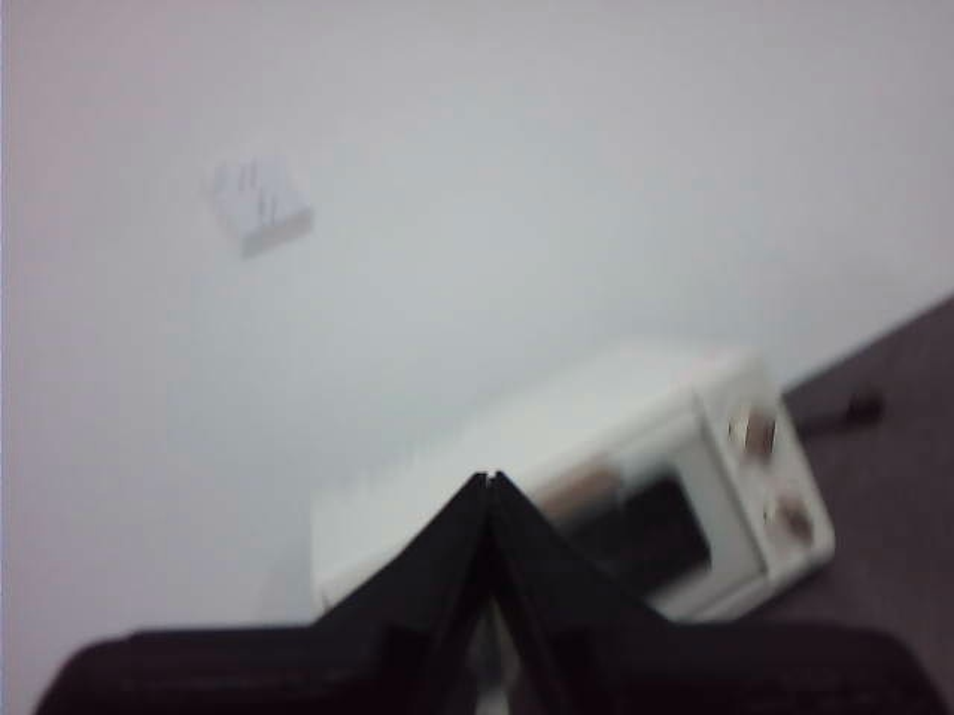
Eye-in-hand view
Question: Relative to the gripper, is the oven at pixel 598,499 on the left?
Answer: No.

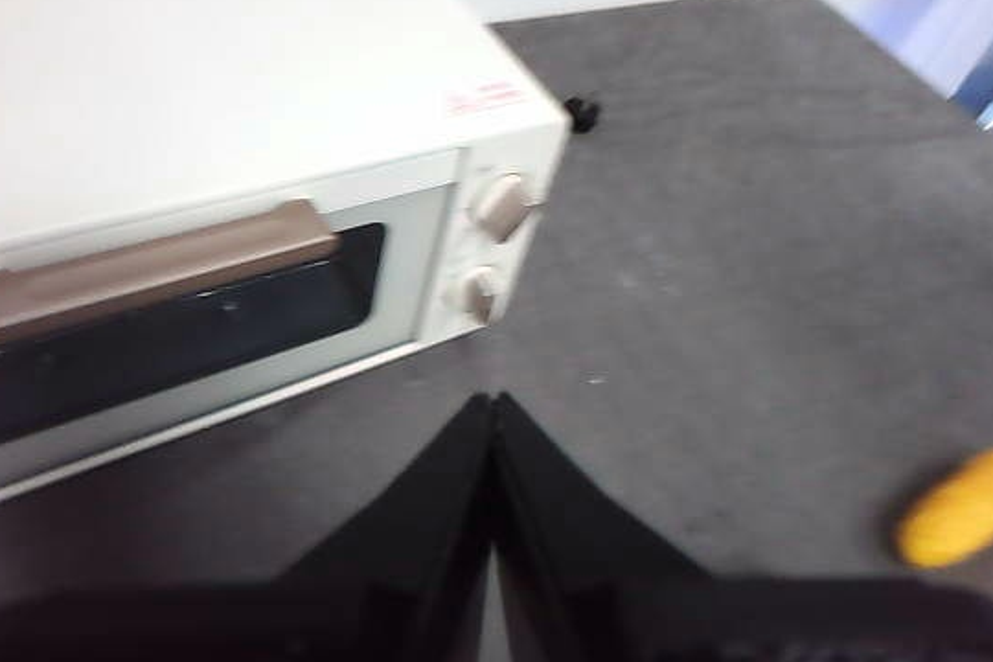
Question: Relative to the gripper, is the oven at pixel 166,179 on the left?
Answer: Yes.

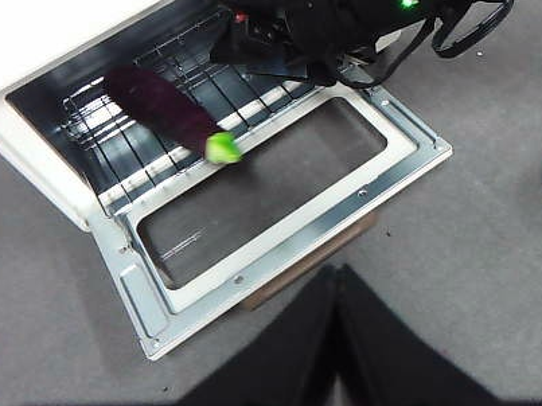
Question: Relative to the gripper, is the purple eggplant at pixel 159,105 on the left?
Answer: Yes.

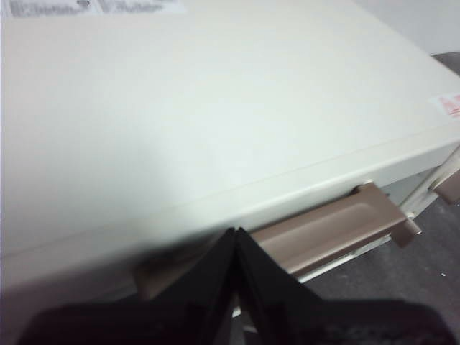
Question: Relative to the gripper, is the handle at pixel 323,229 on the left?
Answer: No.

